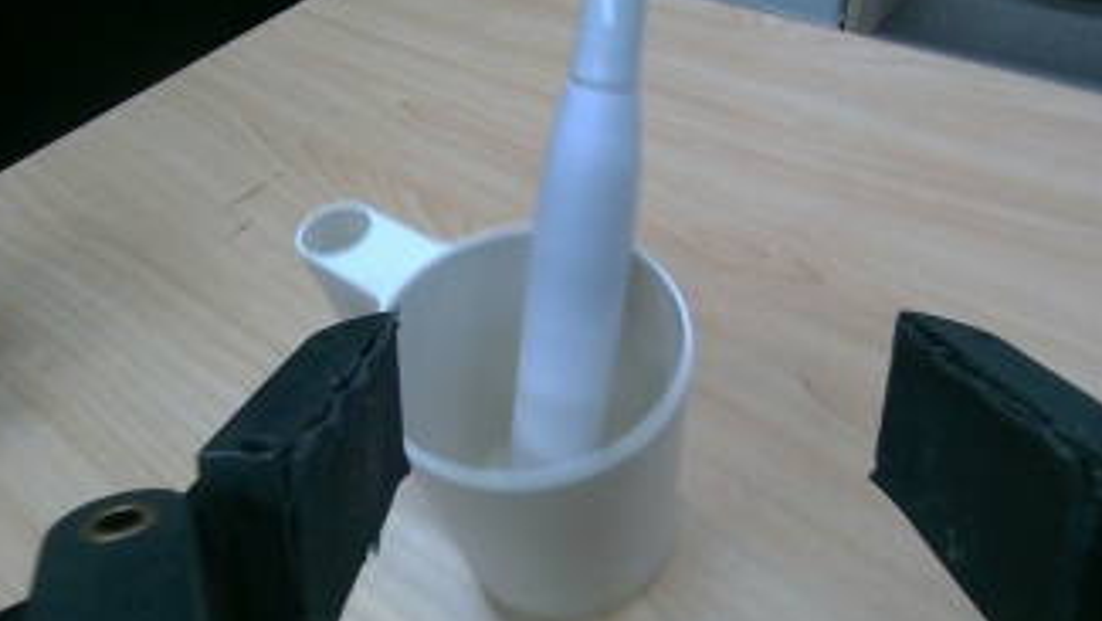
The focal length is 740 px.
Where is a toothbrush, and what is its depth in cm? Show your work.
Pixel: (581, 252)
Endpoints: (544, 181), (635, 193)
Size in the image = sqrt((635 - 544)**2 + (193 - 181)**2) = 92 px
Actual size ~ 2.0 cm
Depth = focal length * actual size / size in the image = 740 * 2.0 / 92 = 16.1 cm
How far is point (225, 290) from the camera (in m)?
0.333
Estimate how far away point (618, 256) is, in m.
0.168
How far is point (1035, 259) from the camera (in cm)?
29.9
